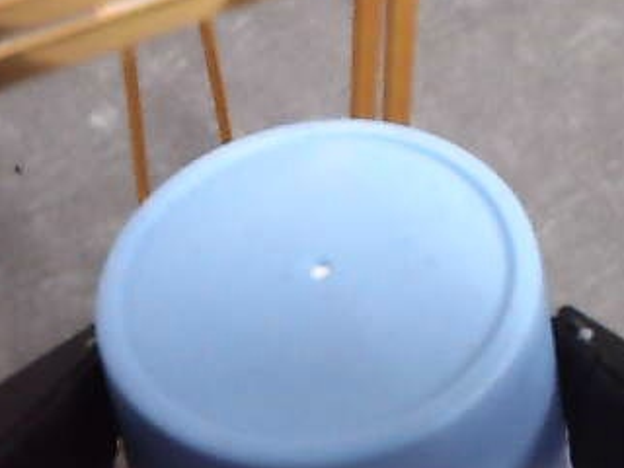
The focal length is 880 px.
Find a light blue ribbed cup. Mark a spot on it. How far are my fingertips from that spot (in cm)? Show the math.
Where the fingertips would meet: at (339, 339), depth: about 13.3 cm
Light blue ribbed cup: at (322, 326), depth: about 9.7 cm
Ahead = object depth - fingertip depth = 9.7 - 13.3 = -3.6 cm
Right of the fingertips: about -0.2 cm
Down from the fingertips: about -0.9 cm
Straight-line distance = sqrt(ahead^2 + right^2 + down^2) = sqrt((-3.6)^2 + (-0.2)^2 + (-0.9)^2) = 3.7 cm
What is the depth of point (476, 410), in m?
0.091
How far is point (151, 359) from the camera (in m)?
0.097
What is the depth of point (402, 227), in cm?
10.7
